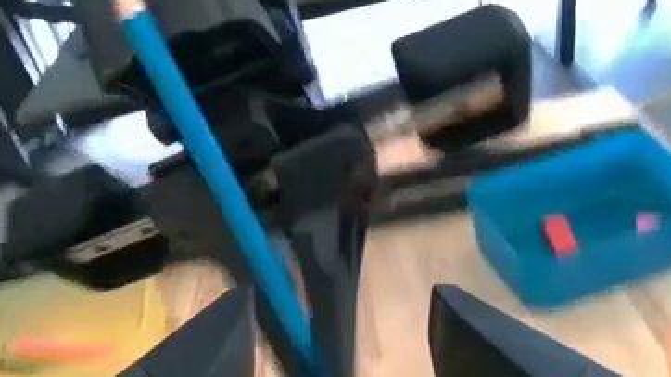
In this image, the blue pen sits on the gripper's left.
The fingertips would draw level with the blue pen after a forward move of 5.6 centimeters.
